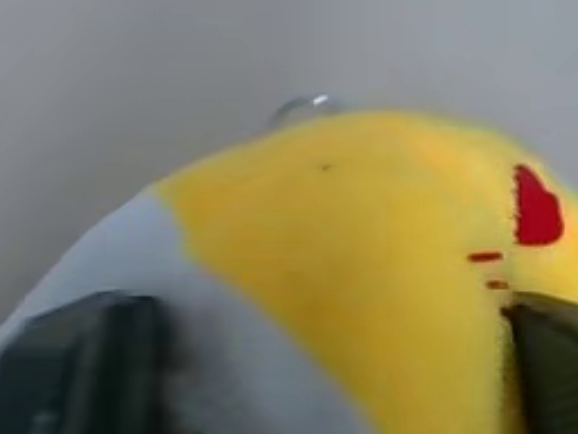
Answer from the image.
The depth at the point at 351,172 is 98 mm.
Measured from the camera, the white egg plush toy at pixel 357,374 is 84 mm away.
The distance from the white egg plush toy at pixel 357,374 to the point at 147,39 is 78 mm.
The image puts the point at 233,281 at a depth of 89 mm.
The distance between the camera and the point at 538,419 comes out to 89 mm.
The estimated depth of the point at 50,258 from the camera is 122 mm.
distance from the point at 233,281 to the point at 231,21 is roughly 69 mm
